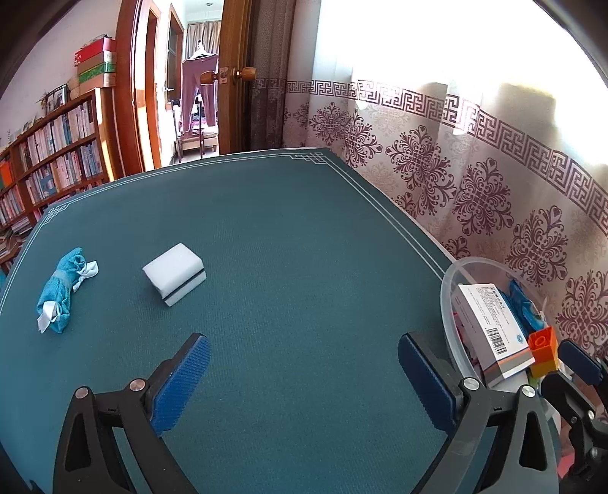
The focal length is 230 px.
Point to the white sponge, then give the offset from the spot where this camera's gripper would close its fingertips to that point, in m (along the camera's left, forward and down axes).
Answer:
(175,279), offset (0.119, 0.061, -0.024)

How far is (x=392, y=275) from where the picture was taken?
0.26 meters

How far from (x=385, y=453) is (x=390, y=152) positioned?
50.1 centimetres

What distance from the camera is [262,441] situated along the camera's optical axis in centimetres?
13.1

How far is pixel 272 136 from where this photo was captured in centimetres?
89.3

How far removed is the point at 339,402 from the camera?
157mm

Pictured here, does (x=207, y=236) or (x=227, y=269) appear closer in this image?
(x=227, y=269)

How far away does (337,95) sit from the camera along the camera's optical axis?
56.0 cm

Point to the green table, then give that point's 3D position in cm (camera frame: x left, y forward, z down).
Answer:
(304, 266), at (0.1, 25.5, -0.1)

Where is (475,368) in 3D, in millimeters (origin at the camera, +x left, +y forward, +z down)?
(-150, 153, 89)

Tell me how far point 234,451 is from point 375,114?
21.32 inches

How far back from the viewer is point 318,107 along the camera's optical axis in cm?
59.2

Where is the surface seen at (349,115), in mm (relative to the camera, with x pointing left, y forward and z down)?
(-113, 512, -396)

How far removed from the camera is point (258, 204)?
13.16 inches

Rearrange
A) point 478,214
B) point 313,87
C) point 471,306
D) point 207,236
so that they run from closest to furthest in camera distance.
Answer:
point 471,306 → point 207,236 → point 478,214 → point 313,87

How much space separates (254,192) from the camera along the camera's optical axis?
359 millimetres

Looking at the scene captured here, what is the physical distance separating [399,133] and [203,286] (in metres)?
0.46

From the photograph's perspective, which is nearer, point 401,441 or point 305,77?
point 401,441

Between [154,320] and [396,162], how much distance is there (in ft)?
1.67
